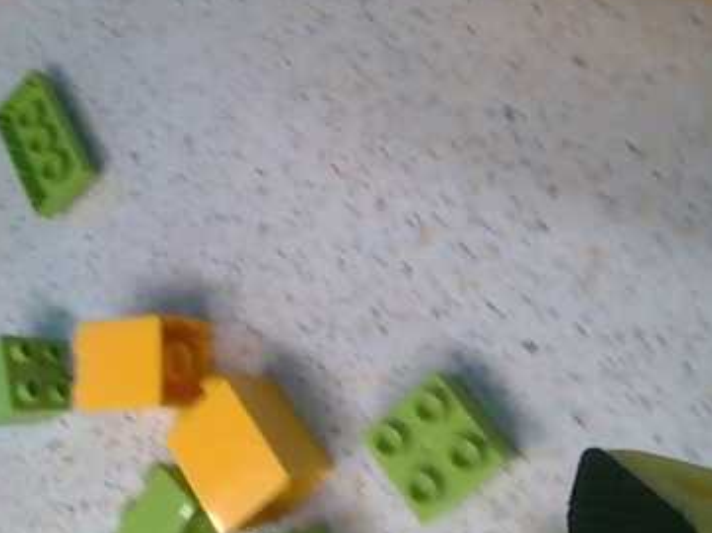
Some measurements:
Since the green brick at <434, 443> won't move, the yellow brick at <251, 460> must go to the right in the image to meet it.
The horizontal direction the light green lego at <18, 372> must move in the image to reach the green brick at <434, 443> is right.
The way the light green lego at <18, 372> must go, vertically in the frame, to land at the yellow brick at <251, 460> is down.
